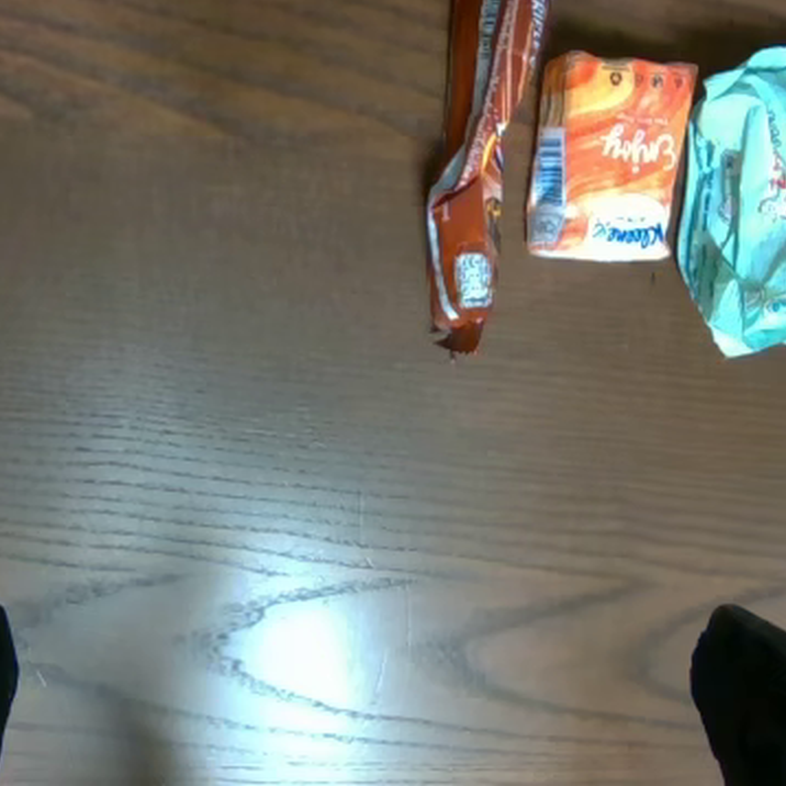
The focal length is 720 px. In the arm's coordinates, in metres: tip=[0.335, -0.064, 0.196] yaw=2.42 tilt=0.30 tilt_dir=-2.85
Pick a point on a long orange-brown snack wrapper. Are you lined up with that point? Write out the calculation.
Long orange-brown snack wrapper: pixel (490, 69)
Going straight down, the gripper lands at: (269, 374)
Offset right in the picture ≈ 0.076 m
Offset up in the picture ≈ 0.113 m
Picture right, in the arm's axes = (cos(yaw), sin(yaw)) = (cos(2.42), sin(2.42)) = (-0.751, 0.661)
Picture up, in the arm's axes = (-sin(yaw), cos(yaw)) = (-0.661, -0.751)
Move = offset right × picture right + offset up × picture up = 0.076 × (-0.751, 0.661) + 0.113 × (-0.661, -0.751) = (-0.132, -0.035) m
Target = tip + move = (0.335, -0.064) + (-0.132, -0.035) = (0.203, -0.099) m
Length of the move = √((-0.132)² + (-0.035)²) = 0.137 m
Lined up (within 0.02 m)? 0.137 ≥ 0.02, so no
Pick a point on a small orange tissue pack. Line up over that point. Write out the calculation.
Small orange tissue pack: pixel (613, 124)
Going straight down, the gripper lands at: (269, 374)
Offset right in the picture ≈ 0.124 m
Offset up in the picture ≈ 0.097 m
Picture right, in the arm's axes = (cos(yaw), sin(yaw)) = (cos(2.42), sin(2.42)) = (-0.751, 0.661)
Picture up, in the arm's axes = (-sin(yaw), cos(yaw)) = (-0.661, -0.751)
Move = offset right × picture right + offset up × picture up = 0.124 × (-0.751, 0.661) + 0.097 × (-0.661, -0.751) = (-0.157, 0.009) m
Target = tip + move = (0.335, -0.064) + (-0.157, 0.009) = (0.178, -0.055) m
Length of the move = √((-0.157)² + 0.009²) = 0.157 m
Lined up before moving (within 0.02 m)? 0.157 ≥ 0.02, so no
